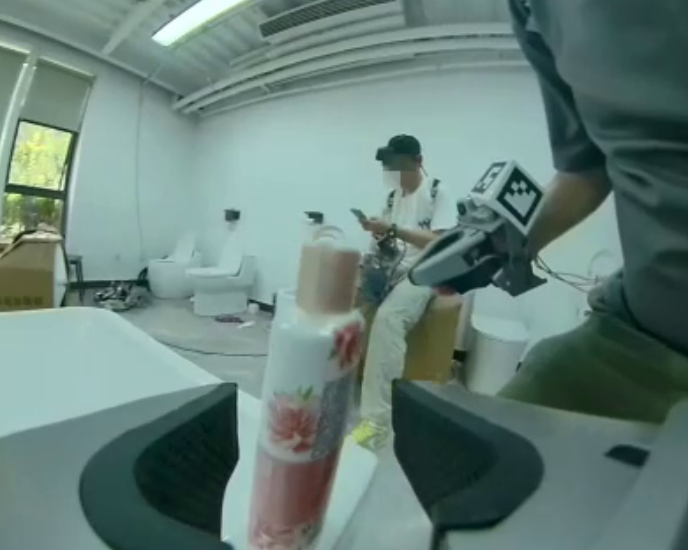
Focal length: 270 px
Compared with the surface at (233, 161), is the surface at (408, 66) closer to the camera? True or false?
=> True
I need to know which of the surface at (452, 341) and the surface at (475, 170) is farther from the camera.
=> The surface at (475, 170)
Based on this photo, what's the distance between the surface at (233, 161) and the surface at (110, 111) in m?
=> 1.68 m
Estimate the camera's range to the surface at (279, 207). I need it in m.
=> 2.62 m
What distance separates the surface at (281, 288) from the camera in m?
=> 2.62 m
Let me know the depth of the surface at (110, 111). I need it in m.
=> 2.10 m
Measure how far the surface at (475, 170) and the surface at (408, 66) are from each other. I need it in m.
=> 1.13 m
